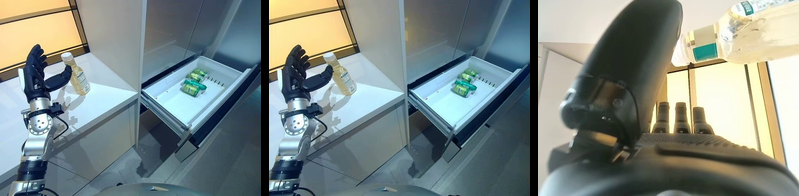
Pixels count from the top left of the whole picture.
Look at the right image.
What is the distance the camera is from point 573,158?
0.055 m

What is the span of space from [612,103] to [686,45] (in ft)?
0.561

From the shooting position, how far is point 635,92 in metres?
0.057

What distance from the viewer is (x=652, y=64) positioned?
0.064 meters

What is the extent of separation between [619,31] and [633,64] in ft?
0.059

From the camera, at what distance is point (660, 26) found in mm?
70

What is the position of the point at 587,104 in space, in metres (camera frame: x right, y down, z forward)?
(-0.030, 0.002, 0.051)

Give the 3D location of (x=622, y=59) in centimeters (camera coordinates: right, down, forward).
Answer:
(-1.9, -1.6, 5.7)

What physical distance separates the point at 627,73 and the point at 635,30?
0.022 meters

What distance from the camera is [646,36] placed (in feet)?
0.210

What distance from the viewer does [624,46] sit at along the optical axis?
59 millimetres

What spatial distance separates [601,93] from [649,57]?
2.6cm

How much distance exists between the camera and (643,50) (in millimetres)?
61

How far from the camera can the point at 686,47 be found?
200mm
